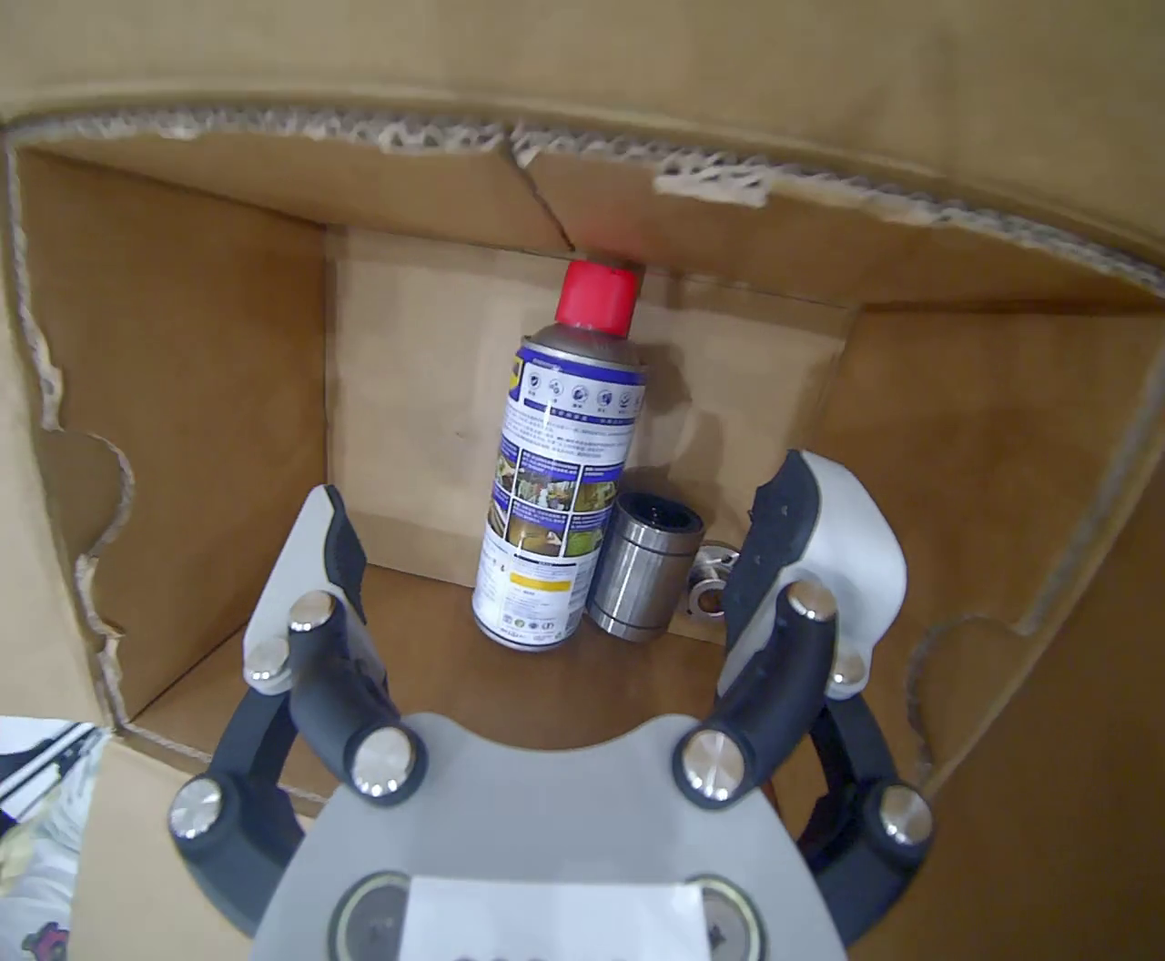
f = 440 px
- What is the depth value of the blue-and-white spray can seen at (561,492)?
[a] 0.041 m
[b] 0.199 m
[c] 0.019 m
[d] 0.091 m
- b
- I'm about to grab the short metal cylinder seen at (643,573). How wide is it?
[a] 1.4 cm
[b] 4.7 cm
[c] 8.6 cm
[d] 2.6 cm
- b
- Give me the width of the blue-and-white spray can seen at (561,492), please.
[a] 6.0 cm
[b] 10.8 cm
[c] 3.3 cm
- a
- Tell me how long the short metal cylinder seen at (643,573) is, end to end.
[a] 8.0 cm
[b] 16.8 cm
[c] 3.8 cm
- a
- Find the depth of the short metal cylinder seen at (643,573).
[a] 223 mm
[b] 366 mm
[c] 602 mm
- a
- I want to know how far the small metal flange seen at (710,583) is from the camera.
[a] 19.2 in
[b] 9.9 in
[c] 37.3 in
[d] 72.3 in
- b
